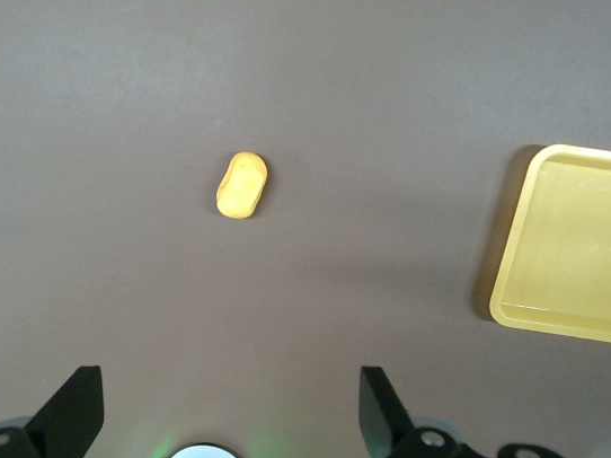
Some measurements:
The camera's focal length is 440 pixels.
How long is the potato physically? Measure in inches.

about 4 inches

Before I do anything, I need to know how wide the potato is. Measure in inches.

about 2 inches

